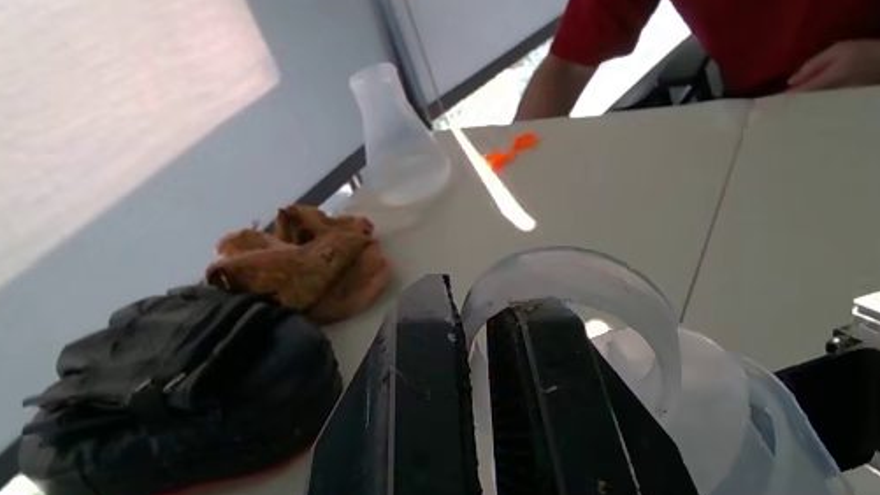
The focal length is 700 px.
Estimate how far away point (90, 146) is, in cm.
76.9
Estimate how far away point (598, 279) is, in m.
0.085
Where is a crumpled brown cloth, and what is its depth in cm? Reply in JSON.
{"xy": [301, 262], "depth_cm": 56.9}
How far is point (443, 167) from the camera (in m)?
0.741
